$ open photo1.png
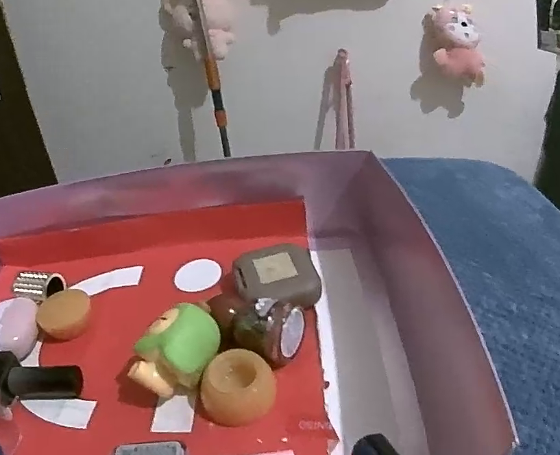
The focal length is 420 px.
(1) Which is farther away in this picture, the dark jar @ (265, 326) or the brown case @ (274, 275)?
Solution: In this photo, of the dark jar @ (265, 326) and the brown case @ (274, 275), the more distant one is the brown case.
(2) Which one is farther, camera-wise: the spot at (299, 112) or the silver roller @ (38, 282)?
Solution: In terms of distance to the camera, between the spot at (299, 112) and the silver roller @ (38, 282) the larger belongs to the spot at (299, 112).
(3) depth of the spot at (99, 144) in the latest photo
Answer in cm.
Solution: The photo places the spot at (99, 144) in the latest photo at a depth of 139.6 cm.
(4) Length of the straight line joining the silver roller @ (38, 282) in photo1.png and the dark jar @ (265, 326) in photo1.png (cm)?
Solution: The distance separating the silver roller @ (38, 282) in photo1.png and the dark jar @ (265, 326) in photo1.png is roughly 16.0 cm.
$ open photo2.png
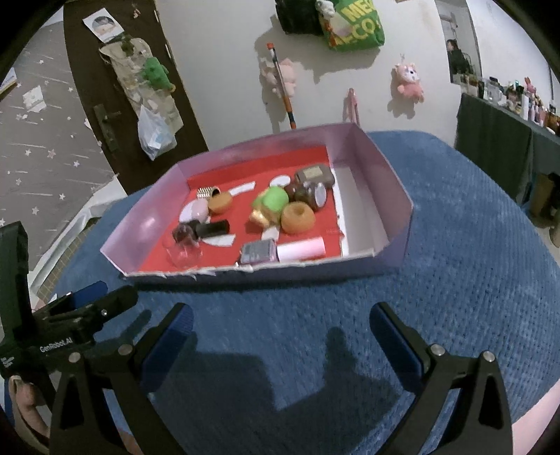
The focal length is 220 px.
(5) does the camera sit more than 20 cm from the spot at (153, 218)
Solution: yes
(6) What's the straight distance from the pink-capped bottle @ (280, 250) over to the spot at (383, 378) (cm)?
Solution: Straight-line distance, the pink-capped bottle @ (280, 250) to the spot at (383, 378): 13.1 cm.
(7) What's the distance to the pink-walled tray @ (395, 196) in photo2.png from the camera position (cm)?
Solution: In camera coordinates, the pink-walled tray @ (395, 196) in photo2.png has a depth of 14.7 cm.
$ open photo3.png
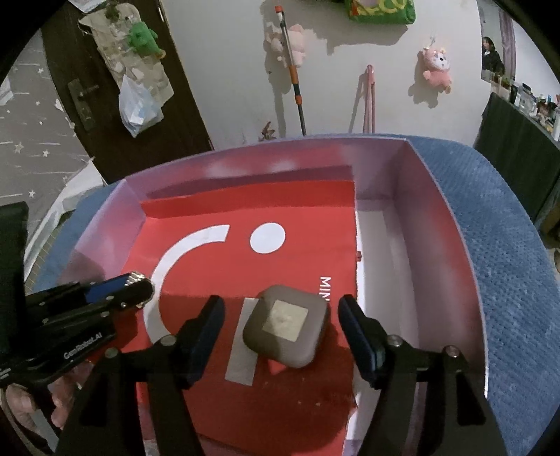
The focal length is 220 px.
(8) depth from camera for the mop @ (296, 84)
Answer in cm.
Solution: The camera is separated from the mop @ (296, 84) by 82.6 cm.
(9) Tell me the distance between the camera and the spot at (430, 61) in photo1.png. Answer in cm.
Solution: The spot at (430, 61) in photo1.png is at a depth of 120.8 cm.
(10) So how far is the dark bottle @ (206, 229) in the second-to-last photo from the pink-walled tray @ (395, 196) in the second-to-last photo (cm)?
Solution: Between the dark bottle @ (206, 229) in the second-to-last photo and the pink-walled tray @ (395, 196) in the second-to-last photo, the distance is 20.8 cm.
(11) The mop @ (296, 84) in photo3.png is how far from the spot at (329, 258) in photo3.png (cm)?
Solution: Going straight from the spot at (329, 258) in photo3.png to the mop @ (296, 84) in photo3.png covers 102.0 cm.
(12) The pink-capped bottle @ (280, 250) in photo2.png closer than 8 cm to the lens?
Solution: no
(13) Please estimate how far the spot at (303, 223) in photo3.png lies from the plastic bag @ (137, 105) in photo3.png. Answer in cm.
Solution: In the real scene, the spot at (303, 223) in photo3.png and the plastic bag @ (137, 105) in photo3.png are separated by 96.5 cm, point to point.
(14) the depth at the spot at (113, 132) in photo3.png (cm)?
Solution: The spot at (113, 132) in photo3.png sits 62.0 cm from the camera.
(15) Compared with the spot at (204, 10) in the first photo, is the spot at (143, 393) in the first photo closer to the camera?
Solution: yes
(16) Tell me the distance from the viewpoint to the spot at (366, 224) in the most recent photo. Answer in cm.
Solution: The z-distance from the camera to the spot at (366, 224) in the most recent photo is 18.1 cm.
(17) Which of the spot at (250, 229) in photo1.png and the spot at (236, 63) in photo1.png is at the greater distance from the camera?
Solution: Measured from the camera, the farther of the spot at (250, 229) in photo1.png and the spot at (236, 63) in photo1.png is the spot at (236, 63) in photo1.png.
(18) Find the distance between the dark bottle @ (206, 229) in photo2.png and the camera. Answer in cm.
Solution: The range from the camera to the dark bottle @ (206, 229) in photo2.png is 25.1 cm.
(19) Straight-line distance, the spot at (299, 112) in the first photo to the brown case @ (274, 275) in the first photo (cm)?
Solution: The direct distance between the spot at (299, 112) in the first photo and the brown case @ (274, 275) in the first photo works out to 115.9 cm.
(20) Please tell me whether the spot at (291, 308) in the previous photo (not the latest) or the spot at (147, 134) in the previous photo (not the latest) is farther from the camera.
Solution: Of the two, the spot at (291, 308) in the previous photo (not the latest) and the spot at (147, 134) in the previous photo (not the latest), the farther is the spot at (147, 134) in the previous photo (not the latest).
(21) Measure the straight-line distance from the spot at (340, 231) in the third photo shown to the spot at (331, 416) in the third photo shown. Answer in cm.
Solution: As the crow flies, the spot at (340, 231) in the third photo shown to the spot at (331, 416) in the third photo shown is 14.1 cm.
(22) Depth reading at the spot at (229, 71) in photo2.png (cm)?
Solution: The camera sees the spot at (229, 71) in photo2.png at a depth of 100.2 cm.
